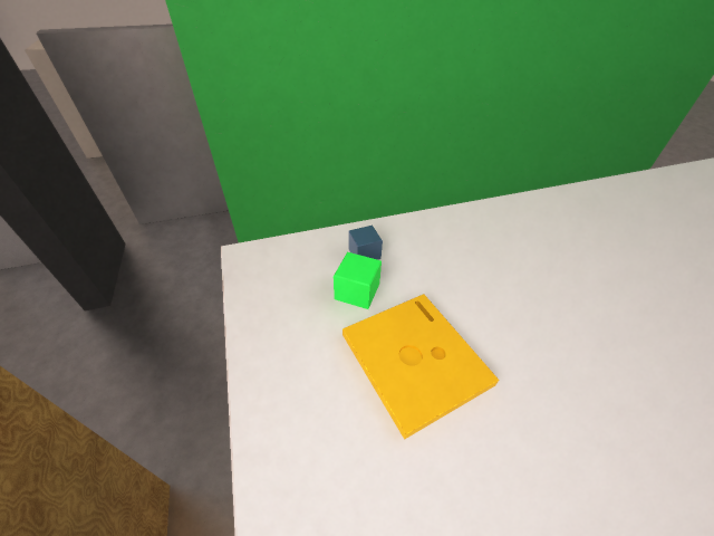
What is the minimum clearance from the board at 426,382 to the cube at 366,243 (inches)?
3 inches
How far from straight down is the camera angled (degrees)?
45 deg
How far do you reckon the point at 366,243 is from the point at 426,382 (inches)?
7 inches
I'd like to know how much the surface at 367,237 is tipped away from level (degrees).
1 deg
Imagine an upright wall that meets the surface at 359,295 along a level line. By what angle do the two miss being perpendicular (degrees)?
90 deg
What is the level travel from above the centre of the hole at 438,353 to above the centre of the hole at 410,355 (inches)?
1 inch
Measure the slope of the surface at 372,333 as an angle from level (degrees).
0 deg
